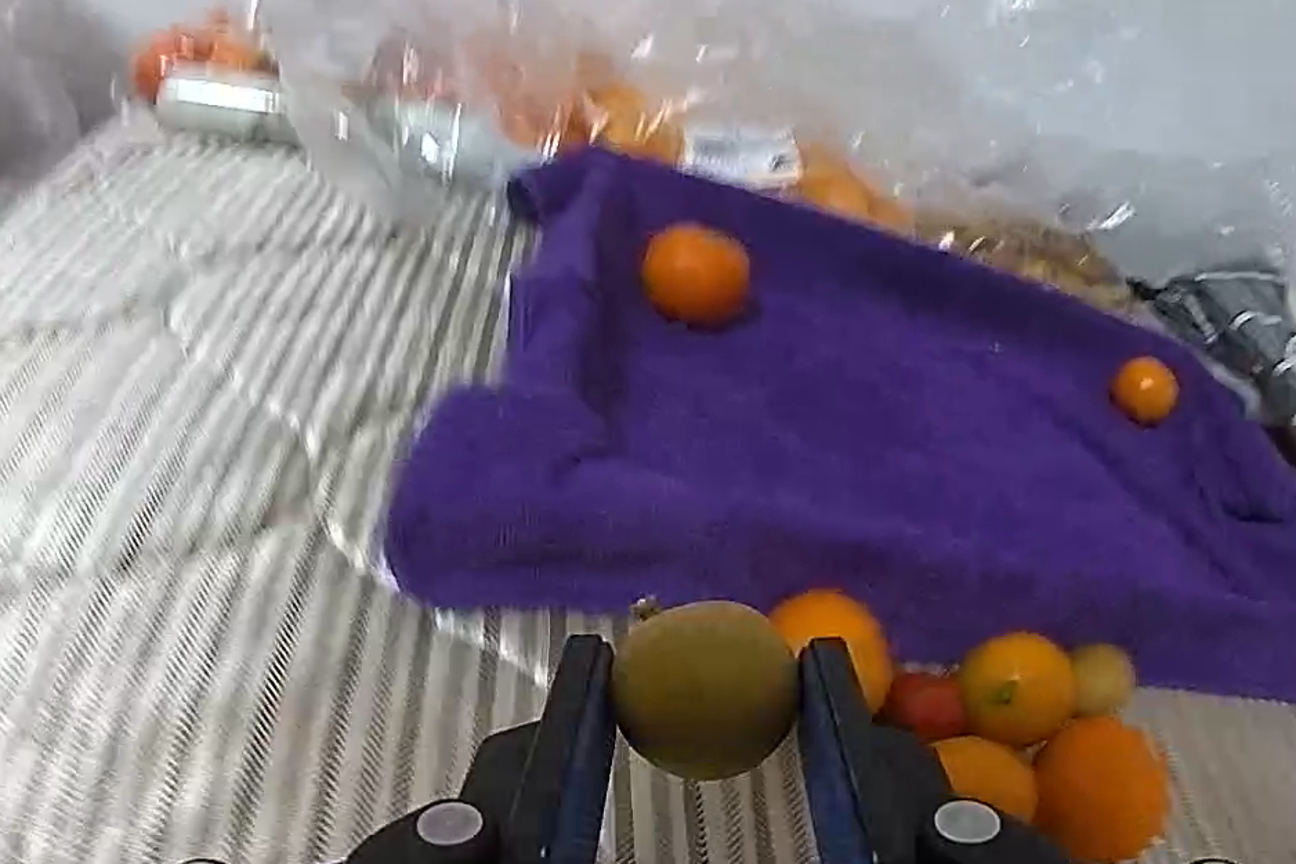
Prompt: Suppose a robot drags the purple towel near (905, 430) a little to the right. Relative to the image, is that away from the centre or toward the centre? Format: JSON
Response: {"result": "away from the centre"}

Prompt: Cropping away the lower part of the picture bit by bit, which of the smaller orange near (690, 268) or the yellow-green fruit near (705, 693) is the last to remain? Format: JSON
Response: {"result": "the smaller orange"}

